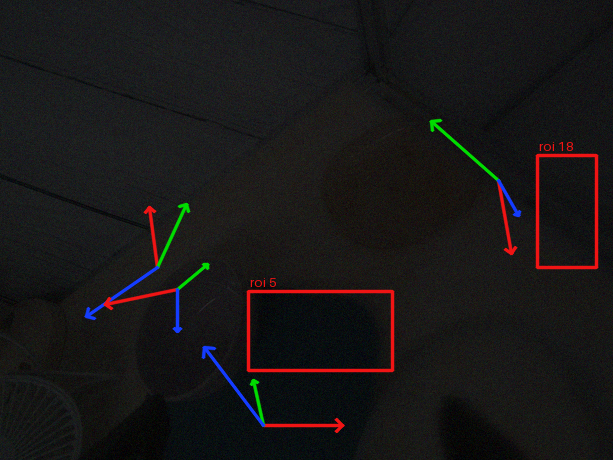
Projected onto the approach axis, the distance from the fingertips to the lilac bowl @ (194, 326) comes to 14.7 cm.
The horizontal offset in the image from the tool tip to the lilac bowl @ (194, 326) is 11.4 cm left.
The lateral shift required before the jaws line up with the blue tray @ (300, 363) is 0.6 cm left.
